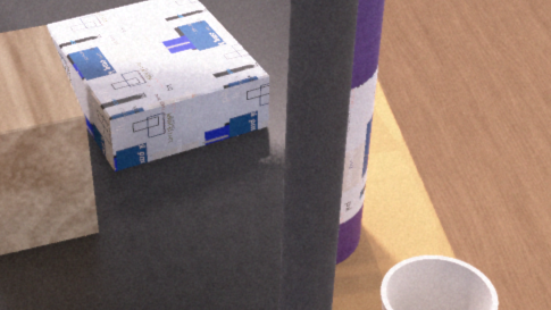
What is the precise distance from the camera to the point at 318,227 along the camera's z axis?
31.4 centimetres

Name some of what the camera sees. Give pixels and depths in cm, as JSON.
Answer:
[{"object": "cup", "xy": [436, 308], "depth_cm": 66.5}, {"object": "box", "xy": [160, 78], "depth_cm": 44.9}]

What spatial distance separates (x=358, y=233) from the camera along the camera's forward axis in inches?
30.05

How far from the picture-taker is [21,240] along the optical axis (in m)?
0.398

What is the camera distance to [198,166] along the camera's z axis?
44.7cm

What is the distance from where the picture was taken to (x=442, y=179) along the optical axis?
2.182 meters

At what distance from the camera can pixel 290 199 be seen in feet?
1.021
